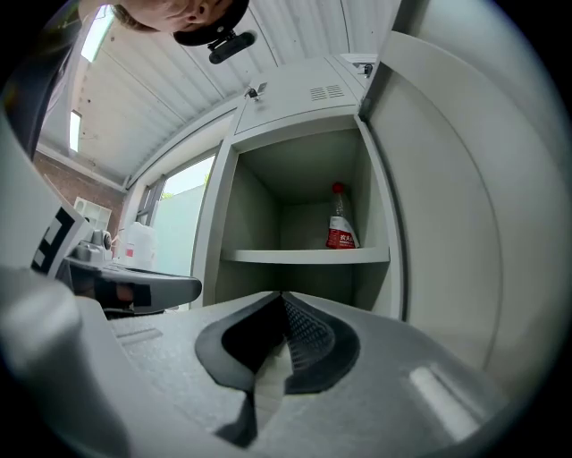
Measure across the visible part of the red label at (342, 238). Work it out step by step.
Real size ≈ 6.5 cm
Edges: (328, 238), (352, 238)
Size in pixels = 352 − 328 = 24 px
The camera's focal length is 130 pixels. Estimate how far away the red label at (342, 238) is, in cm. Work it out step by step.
Depth = focal length × real size ÷ size in pixels = 130 × 6.5 ÷ 24 = 35.2 cm
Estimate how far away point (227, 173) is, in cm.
23.7
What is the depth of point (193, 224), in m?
1.335
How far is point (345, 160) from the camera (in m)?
0.314
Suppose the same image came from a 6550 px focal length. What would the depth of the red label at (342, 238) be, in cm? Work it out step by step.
Depth = focal length × real size ÷ size in pixels = 6550 × 6.5 ÷ 24 = 1774.0 cm
